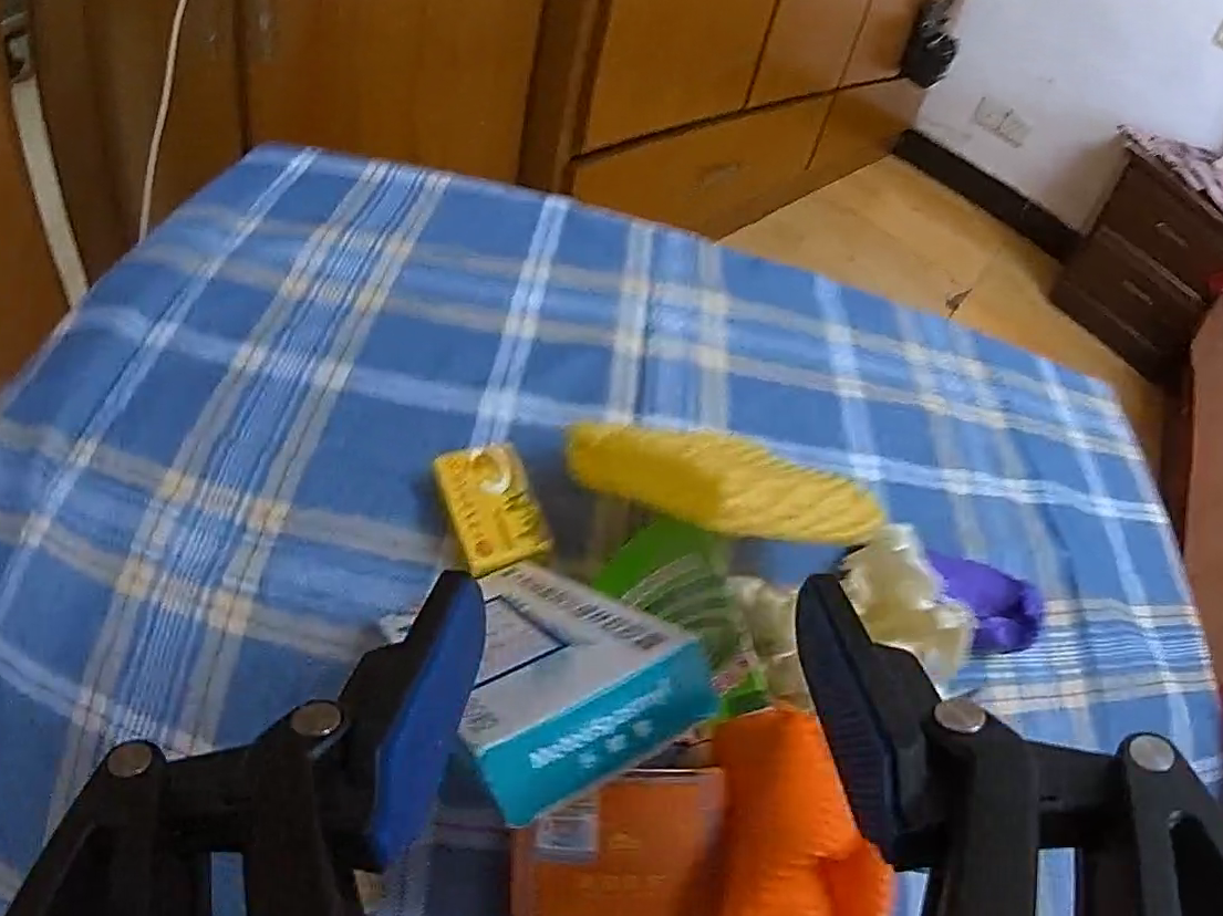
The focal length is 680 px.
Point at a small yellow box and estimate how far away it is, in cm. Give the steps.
Position in the image: (494, 510)
Edges: (447, 523), (533, 494)
Apparent span = √((533 − 447)² + (523 − 494)²) = 91 px
Physical span ≈ 2.9 cm
Depth = focal length × physical span ÷ apparent span = 680 × 2.9 ÷ 91 = 21.7 cm
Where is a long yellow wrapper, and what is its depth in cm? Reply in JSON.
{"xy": [724, 499], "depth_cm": 17.0}
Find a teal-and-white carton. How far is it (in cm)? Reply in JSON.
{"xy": [586, 693], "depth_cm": 11.5}
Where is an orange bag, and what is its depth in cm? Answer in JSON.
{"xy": [796, 875], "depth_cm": 10.6}
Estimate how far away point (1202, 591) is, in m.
0.749
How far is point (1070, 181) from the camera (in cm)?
173.0
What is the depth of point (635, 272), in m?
0.329
